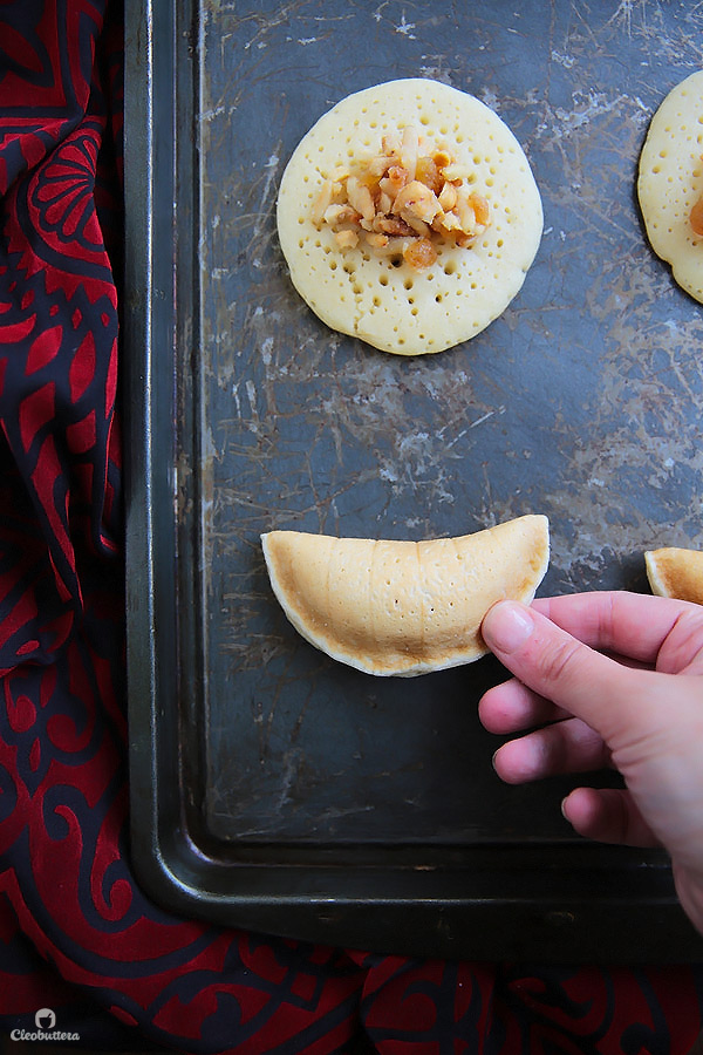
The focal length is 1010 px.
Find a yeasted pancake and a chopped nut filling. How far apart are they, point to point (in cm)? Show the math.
Yeasted pancake: pixel (404, 591), depth ≈ 33.9 cm
Chopped nut filling: pixel (403, 202), depth ≈ 33.0 cm
Offset in the image plane ≈ 12.8 cm
Depth offset = 33.9 - 33.0 = 0.9 cm
Straight-line distance = √(offset in the image plane² + depth offset²) = √(12.8² + 0.9²) = 12.8 cm
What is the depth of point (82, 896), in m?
0.35
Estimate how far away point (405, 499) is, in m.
0.36
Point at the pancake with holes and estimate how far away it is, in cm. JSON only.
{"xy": [408, 216], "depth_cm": 33.4}
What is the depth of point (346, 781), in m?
0.36
